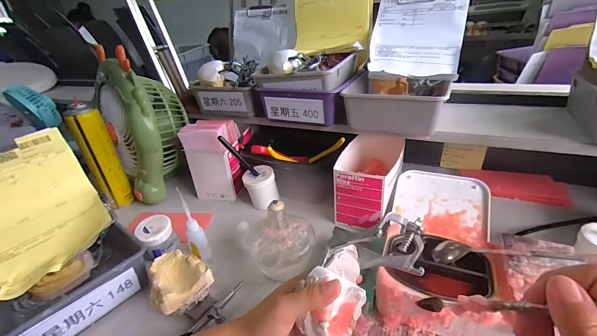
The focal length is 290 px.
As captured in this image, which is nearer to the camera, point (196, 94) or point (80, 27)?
point (196, 94)

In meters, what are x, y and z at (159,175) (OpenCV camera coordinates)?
(-0.274, 0.014, 0.568)

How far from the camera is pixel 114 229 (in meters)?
0.43

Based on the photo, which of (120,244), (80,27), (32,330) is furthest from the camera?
(80,27)

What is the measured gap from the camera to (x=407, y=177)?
46.1 centimetres

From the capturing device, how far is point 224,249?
0.46m

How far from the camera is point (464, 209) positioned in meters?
0.41

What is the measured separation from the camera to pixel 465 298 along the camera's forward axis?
216 millimetres

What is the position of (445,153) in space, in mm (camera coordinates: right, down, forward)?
(311, -30, 611)

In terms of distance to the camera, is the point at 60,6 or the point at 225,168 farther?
the point at 60,6

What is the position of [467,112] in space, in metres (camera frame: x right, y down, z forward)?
(0.304, -0.099, 0.518)

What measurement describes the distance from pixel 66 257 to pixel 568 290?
534 mm

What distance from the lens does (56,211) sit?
1.428 feet

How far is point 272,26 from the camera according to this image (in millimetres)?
692

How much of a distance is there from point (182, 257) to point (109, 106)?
43.9 centimetres

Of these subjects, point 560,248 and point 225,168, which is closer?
point 560,248

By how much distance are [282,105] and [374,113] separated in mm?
169

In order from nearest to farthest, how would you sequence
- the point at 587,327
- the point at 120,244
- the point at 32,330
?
the point at 587,327, the point at 32,330, the point at 120,244

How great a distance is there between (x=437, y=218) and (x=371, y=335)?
0.622ft

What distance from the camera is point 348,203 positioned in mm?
459

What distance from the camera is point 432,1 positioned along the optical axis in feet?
1.72

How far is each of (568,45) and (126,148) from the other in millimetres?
977

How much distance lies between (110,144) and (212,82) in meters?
0.23
